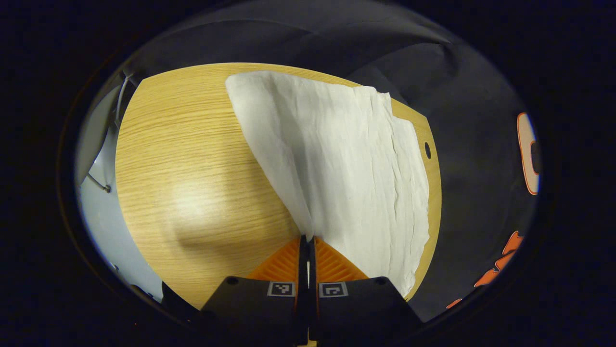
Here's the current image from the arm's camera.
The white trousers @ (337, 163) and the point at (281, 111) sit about 8 cm from each other.
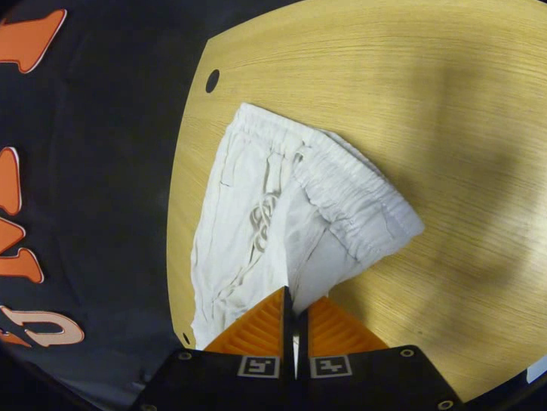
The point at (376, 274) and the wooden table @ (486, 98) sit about 18 cm from each other.
